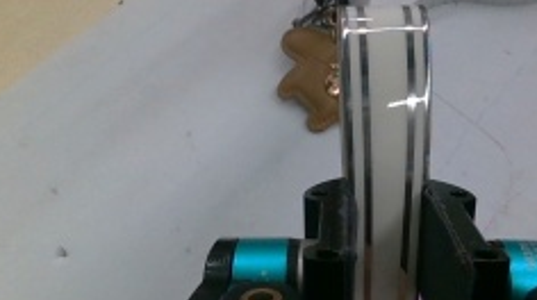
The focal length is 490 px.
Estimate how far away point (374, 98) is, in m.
0.093
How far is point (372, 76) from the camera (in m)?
0.093
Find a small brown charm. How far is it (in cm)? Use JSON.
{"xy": [310, 80], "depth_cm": 26.2}
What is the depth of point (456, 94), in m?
0.280
